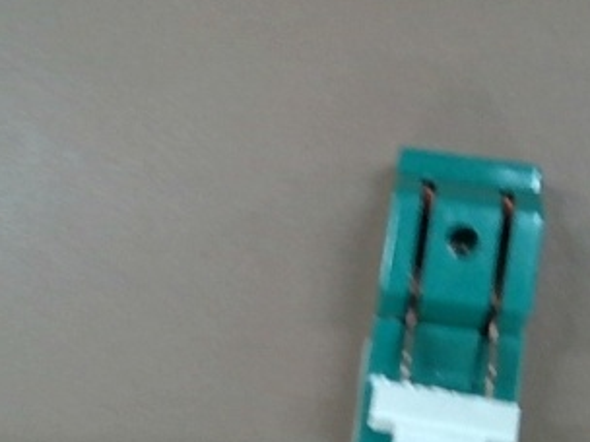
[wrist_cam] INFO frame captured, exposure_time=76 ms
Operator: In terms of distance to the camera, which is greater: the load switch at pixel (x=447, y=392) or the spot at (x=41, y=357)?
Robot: Looks like the spot at (x=41, y=357).
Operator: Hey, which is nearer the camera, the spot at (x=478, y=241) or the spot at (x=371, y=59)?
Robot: Going with the spot at (x=478, y=241).
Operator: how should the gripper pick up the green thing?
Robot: Make sure it's disconnected from power, then grip the green body by its sides and keep clear of the metal in the slots.
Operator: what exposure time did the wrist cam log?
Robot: The log shows an exposure time of 76 ms.
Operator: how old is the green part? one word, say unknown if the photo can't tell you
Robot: Unknown
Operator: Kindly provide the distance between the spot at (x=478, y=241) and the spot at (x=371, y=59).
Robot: About 0.089 m apart.
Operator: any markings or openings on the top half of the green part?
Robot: It has two long dark slots with a round dark hole between them.
